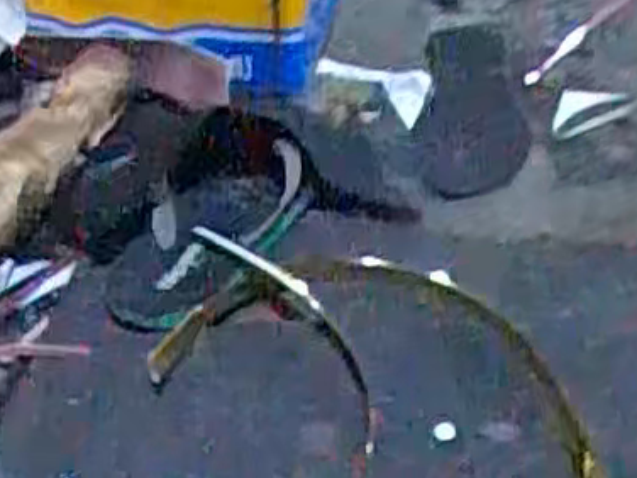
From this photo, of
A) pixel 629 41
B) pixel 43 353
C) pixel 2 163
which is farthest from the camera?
pixel 629 41

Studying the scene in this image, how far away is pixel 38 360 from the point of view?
0.721 meters

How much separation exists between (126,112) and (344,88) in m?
0.180

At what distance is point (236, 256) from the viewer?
758 millimetres

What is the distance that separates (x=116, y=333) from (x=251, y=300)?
0.092 meters

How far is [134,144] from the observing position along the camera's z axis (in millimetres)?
854

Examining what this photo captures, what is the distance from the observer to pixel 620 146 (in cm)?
90.3

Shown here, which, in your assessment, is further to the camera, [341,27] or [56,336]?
[341,27]

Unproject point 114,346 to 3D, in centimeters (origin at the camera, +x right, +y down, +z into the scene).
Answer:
(-13.0, 6.9, 73.0)

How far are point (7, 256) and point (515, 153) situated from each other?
376 mm

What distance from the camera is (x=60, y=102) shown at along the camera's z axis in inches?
35.85

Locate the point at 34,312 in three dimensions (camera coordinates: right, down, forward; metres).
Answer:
(-0.190, 0.049, 0.763)

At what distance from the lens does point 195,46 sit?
0.887 meters

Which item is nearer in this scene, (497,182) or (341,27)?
(497,182)

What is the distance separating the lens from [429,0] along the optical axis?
112.7 centimetres

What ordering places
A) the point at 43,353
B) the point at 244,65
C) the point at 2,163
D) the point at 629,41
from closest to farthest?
the point at 43,353
the point at 2,163
the point at 244,65
the point at 629,41

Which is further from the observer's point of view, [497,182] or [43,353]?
[497,182]

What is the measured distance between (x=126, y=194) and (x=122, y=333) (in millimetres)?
126

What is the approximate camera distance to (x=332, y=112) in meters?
0.938

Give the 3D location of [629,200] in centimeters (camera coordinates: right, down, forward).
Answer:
(22.3, -2.7, 83.8)

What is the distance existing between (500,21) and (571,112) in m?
0.187

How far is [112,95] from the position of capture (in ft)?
2.907

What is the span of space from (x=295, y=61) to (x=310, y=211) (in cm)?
21.1
